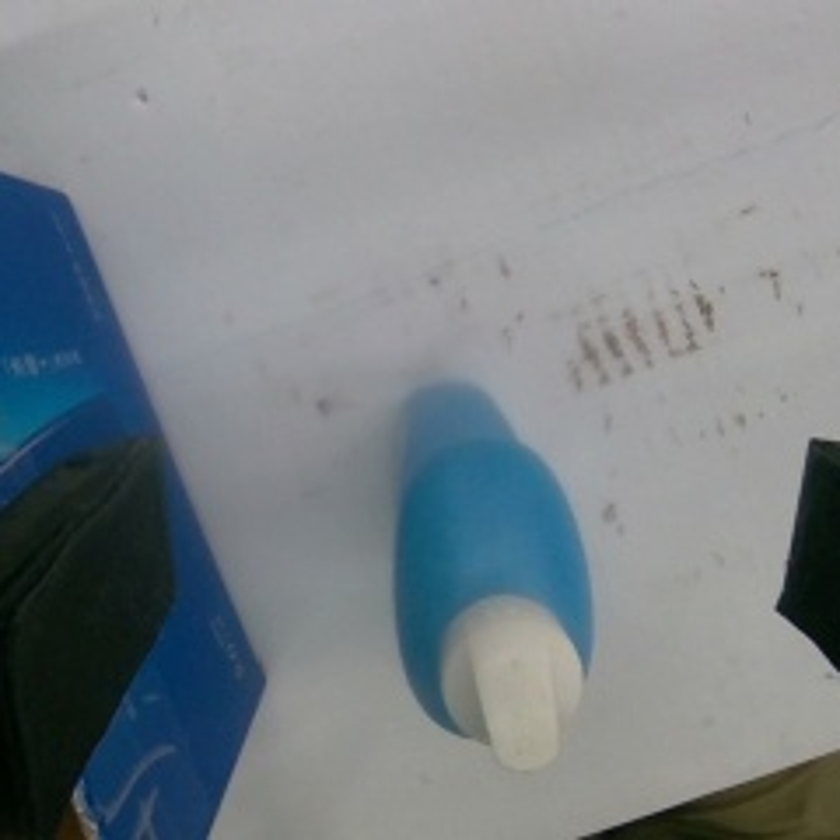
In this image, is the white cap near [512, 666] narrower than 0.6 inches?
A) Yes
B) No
B) No
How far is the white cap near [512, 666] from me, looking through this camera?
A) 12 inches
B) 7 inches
B) 7 inches
